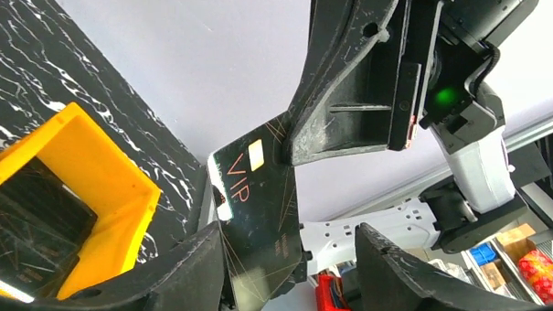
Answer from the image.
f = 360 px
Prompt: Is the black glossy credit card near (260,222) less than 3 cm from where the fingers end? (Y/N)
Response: Y

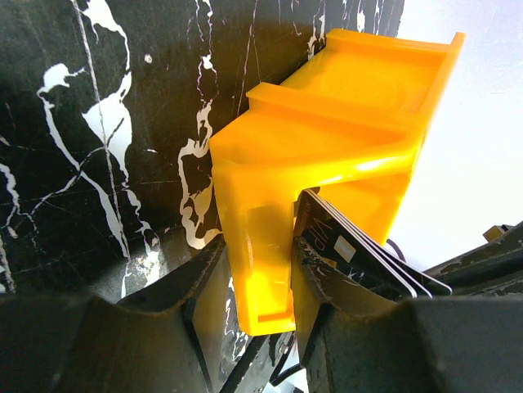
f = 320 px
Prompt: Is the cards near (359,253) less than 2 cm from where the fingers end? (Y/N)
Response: N

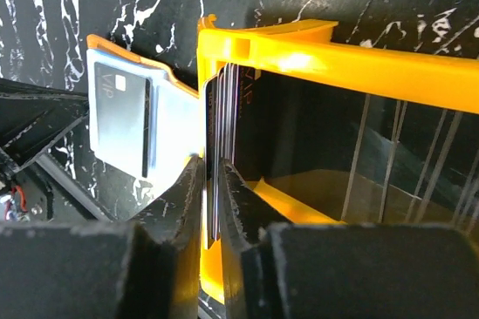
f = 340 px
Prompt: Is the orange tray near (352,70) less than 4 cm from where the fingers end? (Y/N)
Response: N

